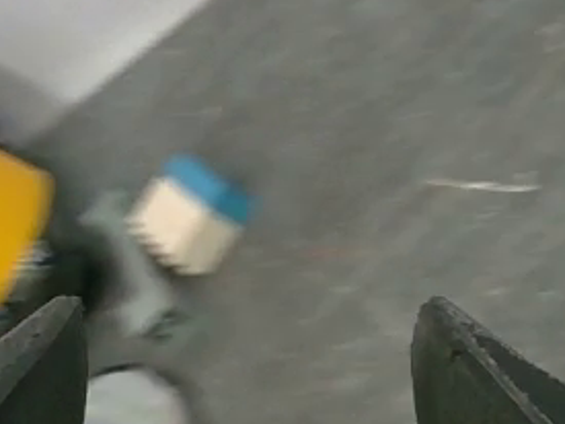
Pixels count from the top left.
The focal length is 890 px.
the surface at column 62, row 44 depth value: 80.2 cm
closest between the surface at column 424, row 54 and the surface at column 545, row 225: The surface at column 545, row 225
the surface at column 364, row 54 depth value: 58.9 cm
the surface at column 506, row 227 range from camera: 46.2 cm
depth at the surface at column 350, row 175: 54.8 cm
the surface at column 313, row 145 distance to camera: 58.2 cm
